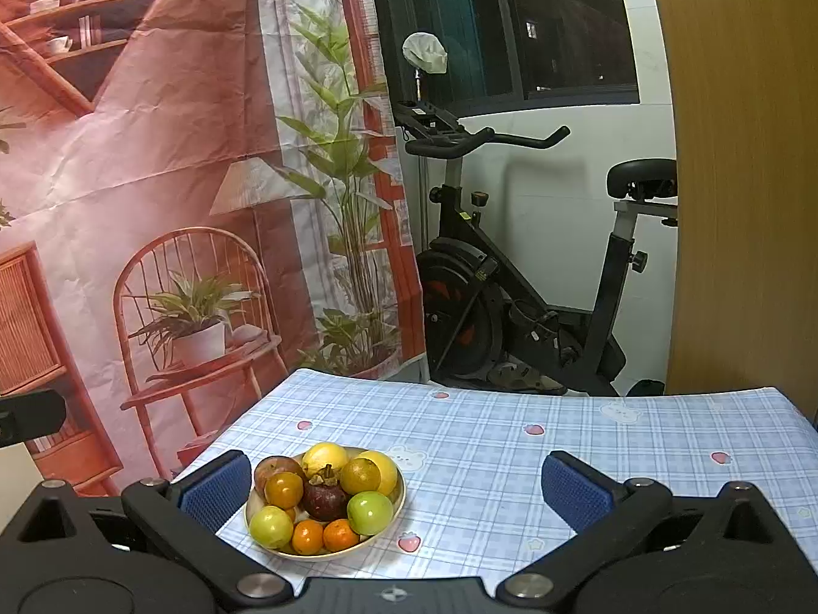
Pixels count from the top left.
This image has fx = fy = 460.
From where the picture was taken, the brownish tomato-like fruit located at x=276, y=464 is about 0.522 meters away.
Seen from the camera, the green fruit located at x=368, y=511 lies at a depth of 0.426 meters.
The range from the camera to the orange located at x=337, y=536 is 0.435 meters.
